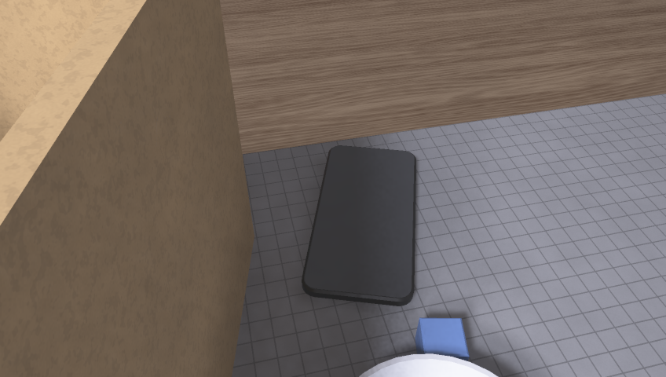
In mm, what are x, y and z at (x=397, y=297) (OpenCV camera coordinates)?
(41, 70, 334)

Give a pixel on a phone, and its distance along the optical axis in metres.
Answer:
[364,228], 0.378 metres

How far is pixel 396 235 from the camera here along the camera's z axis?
37.3 centimetres

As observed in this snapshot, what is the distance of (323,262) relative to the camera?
355 millimetres

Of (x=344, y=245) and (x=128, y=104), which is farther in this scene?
(x=344, y=245)

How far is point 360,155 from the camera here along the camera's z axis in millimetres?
438

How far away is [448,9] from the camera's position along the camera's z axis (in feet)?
7.17

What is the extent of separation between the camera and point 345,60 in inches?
73.74

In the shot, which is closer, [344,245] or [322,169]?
[344,245]

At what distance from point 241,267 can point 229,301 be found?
39mm

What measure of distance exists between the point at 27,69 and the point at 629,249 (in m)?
0.40

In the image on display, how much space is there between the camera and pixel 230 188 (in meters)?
0.29

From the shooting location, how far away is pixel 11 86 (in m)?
0.28

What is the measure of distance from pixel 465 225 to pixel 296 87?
1.42 meters

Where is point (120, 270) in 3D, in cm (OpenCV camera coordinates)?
(-5.9, 2.3, 14.4)

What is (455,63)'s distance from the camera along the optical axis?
1.86 metres

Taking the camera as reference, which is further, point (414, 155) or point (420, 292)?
point (414, 155)

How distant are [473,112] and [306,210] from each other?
1.35 metres
